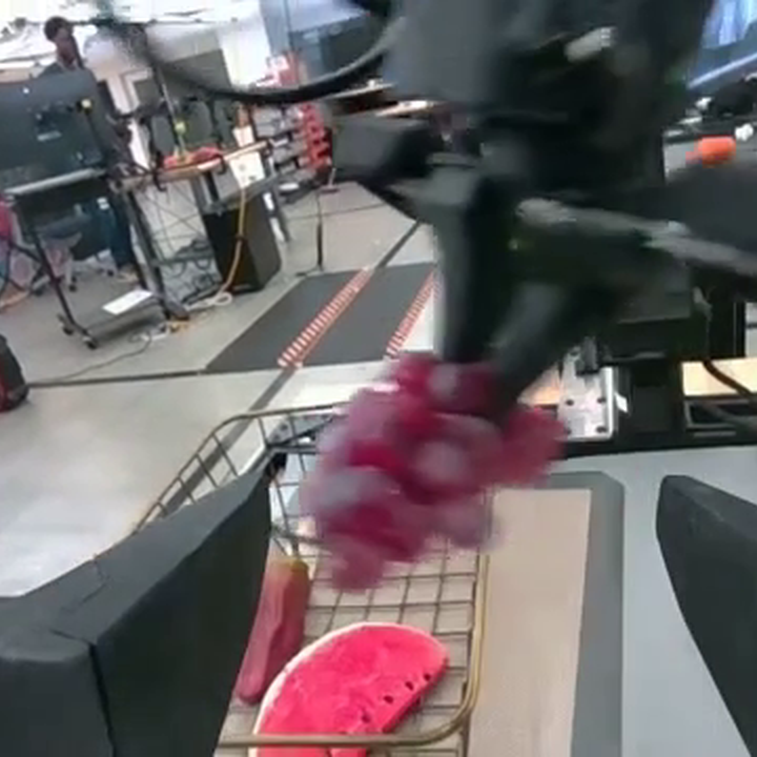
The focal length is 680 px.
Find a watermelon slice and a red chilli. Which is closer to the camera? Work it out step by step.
Watermelon slice: at (356, 684), depth ≈ 39.6 cm
Red chilli: at (278, 623), depth ≈ 44.6 cm
Comparison: 39.6 < 44.6
Closer: watermelon slice
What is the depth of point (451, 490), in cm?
21.6
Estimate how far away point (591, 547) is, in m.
0.493
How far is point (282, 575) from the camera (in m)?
0.476
